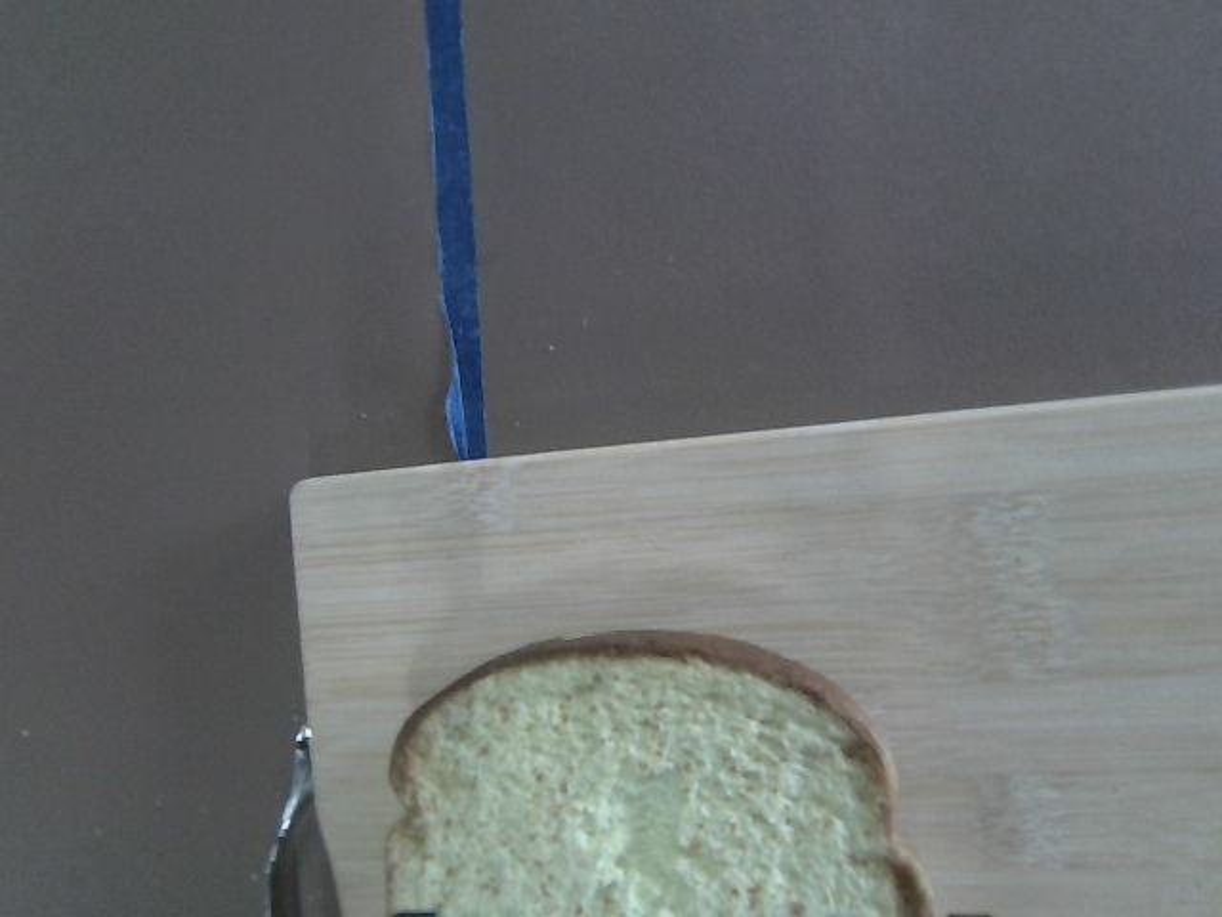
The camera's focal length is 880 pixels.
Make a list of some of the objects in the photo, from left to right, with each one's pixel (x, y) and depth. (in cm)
- shiny metal object: [300, 879], 23.1 cm
- blue tape strip: [457, 253], 22.5 cm
- bread slice: [613, 774], 17.8 cm
- wooden cutting board: [1024, 602], 18.0 cm

